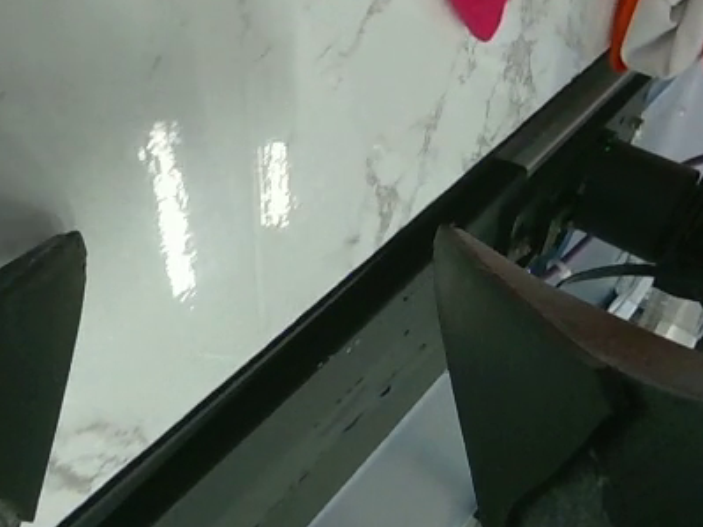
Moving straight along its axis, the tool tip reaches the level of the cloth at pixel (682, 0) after 20.7 cm.
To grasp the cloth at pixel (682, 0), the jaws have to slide right.
